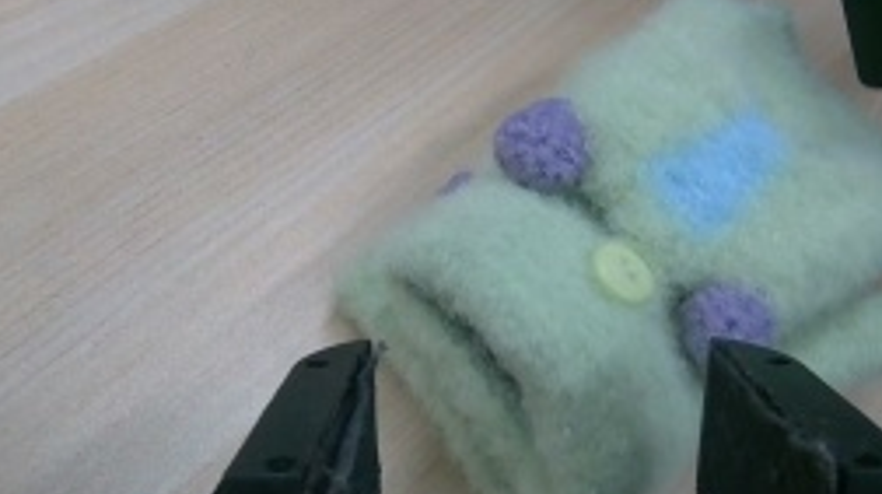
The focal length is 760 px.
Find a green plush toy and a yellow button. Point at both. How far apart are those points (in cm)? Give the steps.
Green plush toy: at (698, 211), depth ≈ 13.4 cm
Yellow button: at (624, 278), depth ≈ 12.9 cm
Difference across the image ≈ 1.8 cm
Depth difference = 13.4 - 12.9 = 0.5 cm
Straight-line distance = √(difference across the image² + depth difference²) = √(1.8² + 0.5²) = 1.9 cm
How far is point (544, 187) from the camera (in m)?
0.13
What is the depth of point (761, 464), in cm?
8.3
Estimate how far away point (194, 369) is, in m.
0.14
